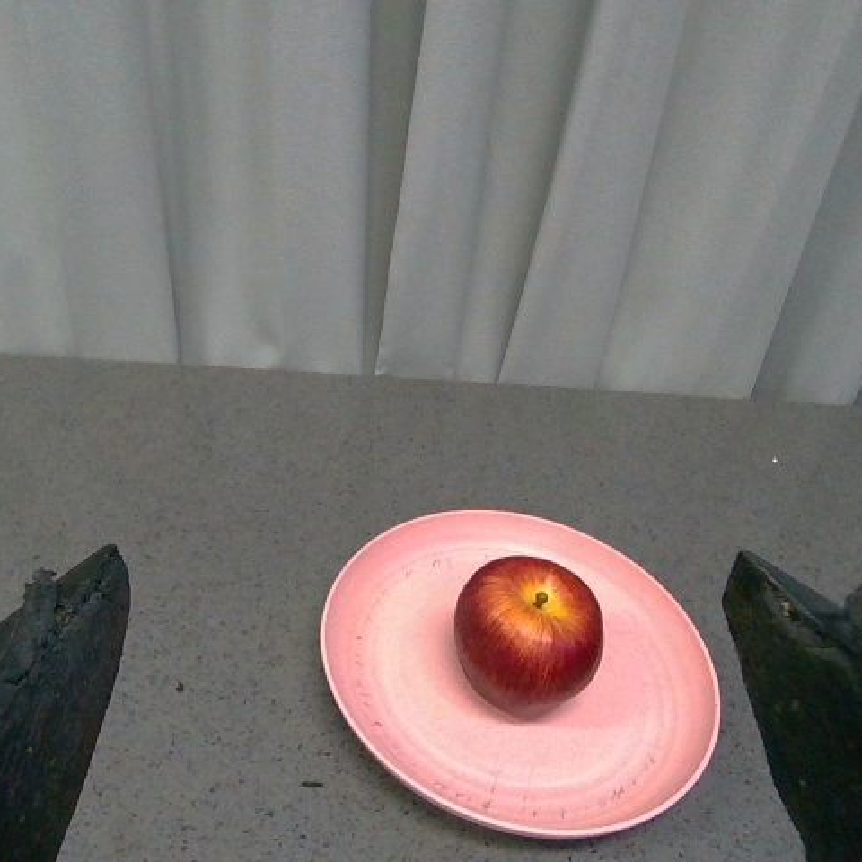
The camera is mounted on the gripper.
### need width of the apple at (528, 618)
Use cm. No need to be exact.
8 cm

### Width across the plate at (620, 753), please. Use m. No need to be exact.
0.22 m

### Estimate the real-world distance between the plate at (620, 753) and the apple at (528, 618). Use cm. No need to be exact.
9 cm

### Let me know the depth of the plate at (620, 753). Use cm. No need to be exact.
38 cm

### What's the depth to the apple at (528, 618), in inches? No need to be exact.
15 in

